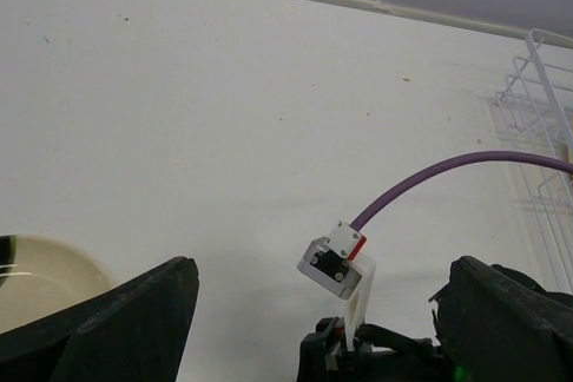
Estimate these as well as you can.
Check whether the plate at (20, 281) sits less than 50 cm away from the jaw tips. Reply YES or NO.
YES
